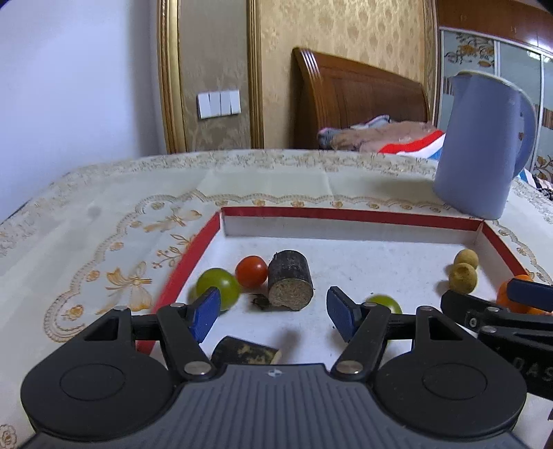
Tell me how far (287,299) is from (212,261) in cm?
8.8

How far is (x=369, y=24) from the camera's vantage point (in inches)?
48.49

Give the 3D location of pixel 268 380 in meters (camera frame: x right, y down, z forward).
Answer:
(-0.001, 0.037, 0.056)

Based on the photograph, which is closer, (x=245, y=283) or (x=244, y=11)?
(x=245, y=283)

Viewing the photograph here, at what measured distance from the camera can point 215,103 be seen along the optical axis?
0.836 meters

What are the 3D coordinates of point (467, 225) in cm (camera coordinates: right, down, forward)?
(23.1, -0.5, 24.5)

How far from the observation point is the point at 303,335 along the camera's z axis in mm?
175

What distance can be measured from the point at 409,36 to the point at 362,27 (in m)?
0.857

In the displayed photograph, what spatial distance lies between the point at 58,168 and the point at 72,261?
0.639 metres

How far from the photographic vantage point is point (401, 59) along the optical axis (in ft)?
5.297

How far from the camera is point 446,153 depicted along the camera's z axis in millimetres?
353

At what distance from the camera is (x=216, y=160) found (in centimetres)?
52.7

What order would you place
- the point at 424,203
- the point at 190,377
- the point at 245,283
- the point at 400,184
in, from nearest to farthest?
the point at 190,377 < the point at 245,283 < the point at 424,203 < the point at 400,184

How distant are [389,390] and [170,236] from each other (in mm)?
275

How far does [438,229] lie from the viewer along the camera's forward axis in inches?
9.90

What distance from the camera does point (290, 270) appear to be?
18.6cm

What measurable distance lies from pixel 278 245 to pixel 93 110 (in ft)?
2.664

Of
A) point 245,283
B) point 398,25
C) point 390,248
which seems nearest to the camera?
point 245,283

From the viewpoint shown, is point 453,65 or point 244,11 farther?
point 453,65

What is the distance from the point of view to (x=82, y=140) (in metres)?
0.642

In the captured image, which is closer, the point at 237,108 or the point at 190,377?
the point at 190,377

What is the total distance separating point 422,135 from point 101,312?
1660 mm

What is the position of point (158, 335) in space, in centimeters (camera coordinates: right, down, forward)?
(-4.5, 4.1, 8.8)
